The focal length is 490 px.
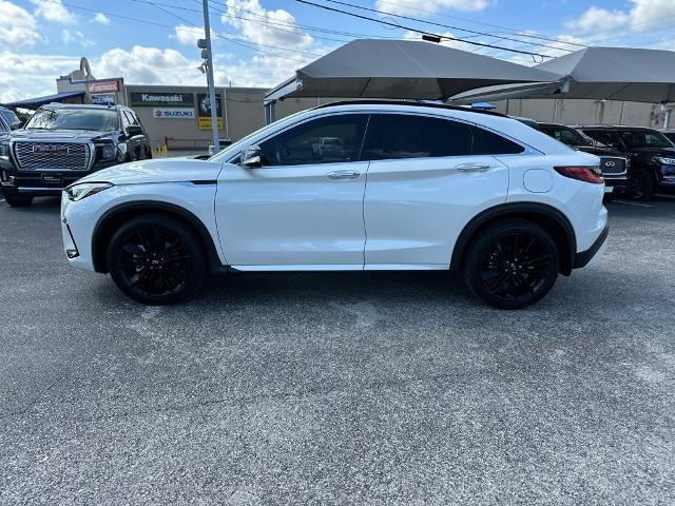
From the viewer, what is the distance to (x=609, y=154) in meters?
10.4

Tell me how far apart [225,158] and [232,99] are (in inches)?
1363

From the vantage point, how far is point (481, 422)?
2.71 metres

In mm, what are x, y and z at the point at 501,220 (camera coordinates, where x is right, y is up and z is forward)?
(1404, 275, 4168)

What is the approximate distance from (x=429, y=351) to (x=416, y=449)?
3.75ft

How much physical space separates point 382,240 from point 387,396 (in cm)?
154

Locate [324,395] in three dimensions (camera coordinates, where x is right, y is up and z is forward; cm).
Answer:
(-8, -87, 296)

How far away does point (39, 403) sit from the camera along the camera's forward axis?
9.37 ft

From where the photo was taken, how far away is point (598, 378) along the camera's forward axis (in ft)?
10.4

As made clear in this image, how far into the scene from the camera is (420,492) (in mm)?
2186

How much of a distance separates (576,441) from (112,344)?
313cm

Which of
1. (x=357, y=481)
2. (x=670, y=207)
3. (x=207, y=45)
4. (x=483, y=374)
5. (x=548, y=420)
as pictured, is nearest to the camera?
(x=357, y=481)

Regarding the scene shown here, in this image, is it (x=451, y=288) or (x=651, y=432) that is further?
(x=451, y=288)

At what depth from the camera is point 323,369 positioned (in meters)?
3.28

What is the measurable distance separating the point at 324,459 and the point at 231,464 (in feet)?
1.48

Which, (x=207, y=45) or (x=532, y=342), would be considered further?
(x=207, y=45)

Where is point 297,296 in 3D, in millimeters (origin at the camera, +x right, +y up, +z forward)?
(-378, -418, 4652)

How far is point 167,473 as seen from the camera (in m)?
2.30

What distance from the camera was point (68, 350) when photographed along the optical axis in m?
3.52

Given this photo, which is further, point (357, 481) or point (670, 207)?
point (670, 207)

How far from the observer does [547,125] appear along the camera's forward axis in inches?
450

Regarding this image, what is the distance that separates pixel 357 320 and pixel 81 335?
7.11 feet

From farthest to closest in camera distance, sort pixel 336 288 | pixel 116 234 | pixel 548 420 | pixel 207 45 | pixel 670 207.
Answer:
pixel 207 45, pixel 670 207, pixel 336 288, pixel 116 234, pixel 548 420
